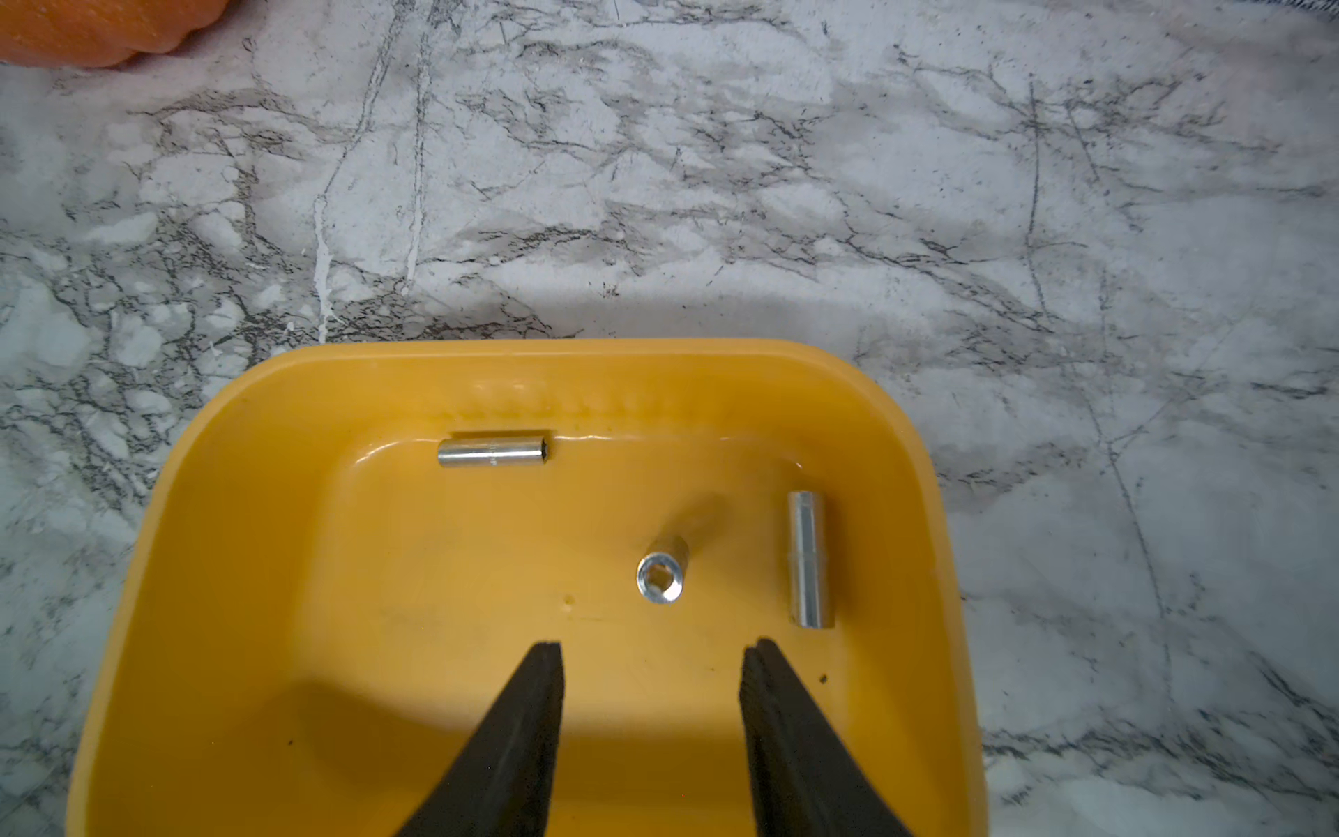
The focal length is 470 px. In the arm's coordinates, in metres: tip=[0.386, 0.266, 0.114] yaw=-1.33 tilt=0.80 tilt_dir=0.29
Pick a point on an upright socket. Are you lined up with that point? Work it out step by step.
Upright socket: pixel (666, 570)
Where the gripper would land if lowered straight down: (668, 631)
Error right in the image ≈ -0.001 m
Error up in the image ≈ 0.022 m
Image right, in the arm's axes = (cos(yaw), sin(yaw)) = (cos(-1.33), sin(-1.33)) = (0.238, -0.971)
Image up, in the arm's axes = (-sin(yaw), cos(yaw)) = (0.971, 0.238)
Move = error right * image right + error up * image up = -0.001 * (0.238, -0.971) + 0.022 * (0.971, 0.238) = (0.021, 0.006) m
Target = tip + move = (0.386, 0.266) + (0.021, 0.006) = (0.407, 0.272) m
Distance to move = sqrt(0.021^2 + 0.006^2) = 0.022 m
Lined up (within 0.02 m)? 0.022 >= 0.02, so no
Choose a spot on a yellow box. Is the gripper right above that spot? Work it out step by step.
Yellow box: pixel (217, 464)
Where the gripper would land if lowered straight down: (668, 631)
Error right in the image ≈ -0.152 m
Error up in the image ≈ 0.051 m
Image right, in the arm's axes = (cos(yaw), sin(yaw)) = (cos(-1.33), sin(-1.33)) = (0.238, -0.971)
Image up, in the arm's axes = (-sin(yaw), cos(yaw)) = (0.971, 0.238)
Move = error right * image right + error up * image up = -0.152 * (0.238, -0.971) + 0.051 * (0.971, 0.238) = (0.013, 0.160) m
Target = tip + move = (0.386, 0.266) + (0.013, 0.160) = (0.399, 0.426) m
Distance to move = sqrt(0.013^2 + 0.160^2) = 0.161 m
Lined up (within 0.02 m)? 0.161 >= 0.02, so no
